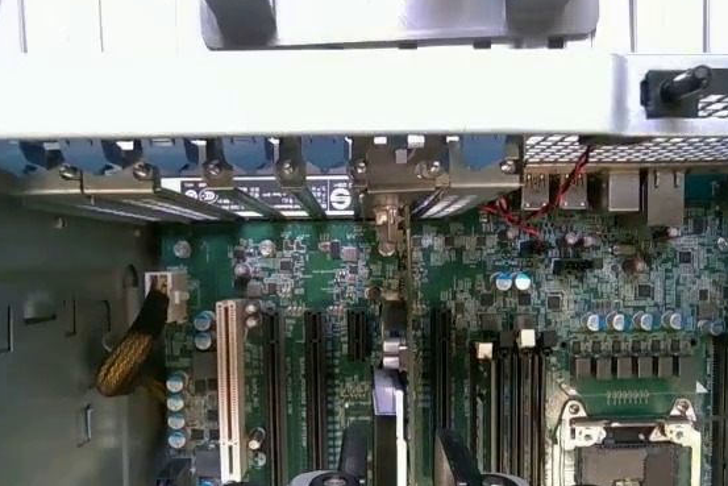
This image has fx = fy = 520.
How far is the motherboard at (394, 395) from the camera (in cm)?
25.9
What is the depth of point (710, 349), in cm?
25.9
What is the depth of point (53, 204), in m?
0.158
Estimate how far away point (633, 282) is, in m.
0.257
